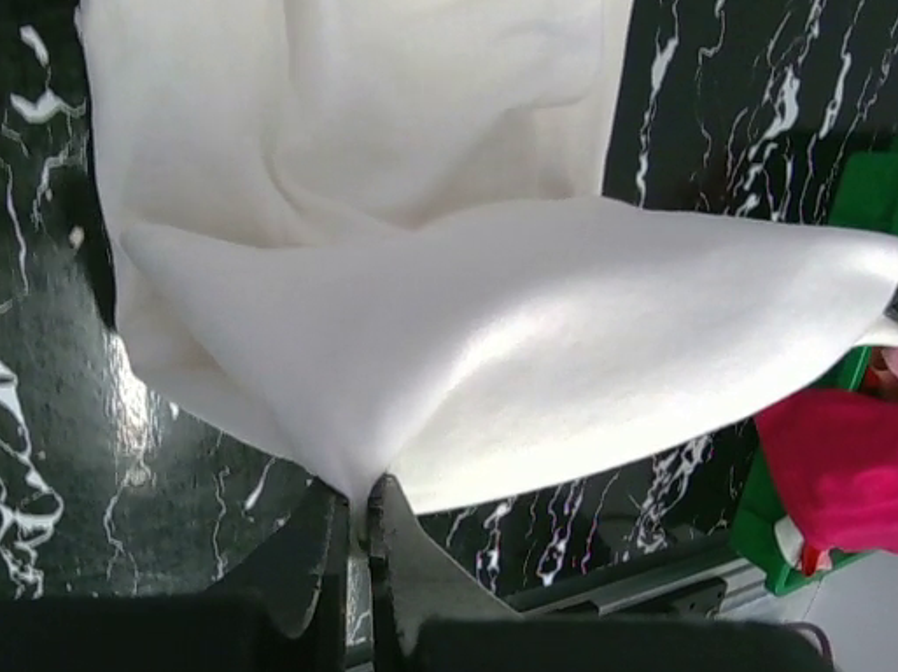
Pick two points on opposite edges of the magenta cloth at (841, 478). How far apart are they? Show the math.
True size ≈ 12.2 cm
Opposite edges: (841, 391), (841, 548)
Size in pixels = 548 - 391 = 157 px
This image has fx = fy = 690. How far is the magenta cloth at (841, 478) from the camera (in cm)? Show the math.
Depth = focal length × true size / size in pixels = 690 × 12.2 / 157 = 53.6 cm
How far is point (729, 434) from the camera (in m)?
0.556
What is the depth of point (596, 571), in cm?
54.1
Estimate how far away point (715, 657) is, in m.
0.032
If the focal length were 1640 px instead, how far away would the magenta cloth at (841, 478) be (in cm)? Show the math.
Depth = focal length × true size / size in pixels = 1640 × 12.2 / 157 = 127.4 cm
